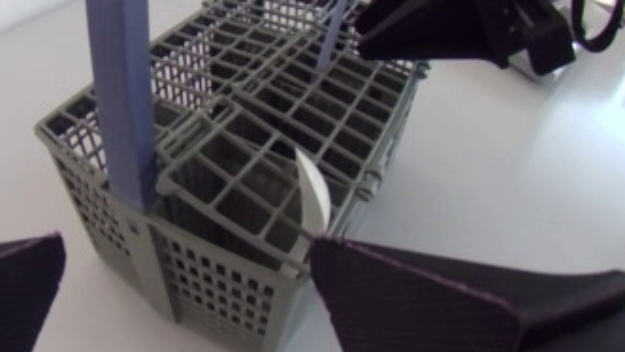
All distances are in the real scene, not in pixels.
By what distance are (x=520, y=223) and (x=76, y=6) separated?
0.595 metres

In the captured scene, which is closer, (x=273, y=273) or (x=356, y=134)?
(x=273, y=273)

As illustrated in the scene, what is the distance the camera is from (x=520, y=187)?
0.356m

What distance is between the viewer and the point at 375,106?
0.213m

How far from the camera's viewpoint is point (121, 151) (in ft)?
0.436

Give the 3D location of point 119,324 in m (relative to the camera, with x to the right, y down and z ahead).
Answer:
(-0.112, 0.094, 0.231)

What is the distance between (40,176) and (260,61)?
0.213 metres

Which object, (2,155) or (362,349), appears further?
(2,155)

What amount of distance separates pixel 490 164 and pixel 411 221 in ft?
0.367

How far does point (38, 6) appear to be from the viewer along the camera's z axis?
1.557 ft

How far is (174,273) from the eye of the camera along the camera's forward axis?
7.36 inches

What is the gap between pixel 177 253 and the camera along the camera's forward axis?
0.551 feet

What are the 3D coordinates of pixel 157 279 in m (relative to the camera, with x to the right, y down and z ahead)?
(-0.074, 0.052, 0.196)

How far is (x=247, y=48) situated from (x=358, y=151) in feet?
0.321

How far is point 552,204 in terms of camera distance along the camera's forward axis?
34.8 cm

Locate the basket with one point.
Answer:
[224,209]

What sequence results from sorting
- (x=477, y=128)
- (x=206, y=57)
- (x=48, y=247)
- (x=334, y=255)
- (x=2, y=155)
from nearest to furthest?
(x=48, y=247)
(x=334, y=255)
(x=206, y=57)
(x=2, y=155)
(x=477, y=128)

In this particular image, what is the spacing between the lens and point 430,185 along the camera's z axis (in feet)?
1.131
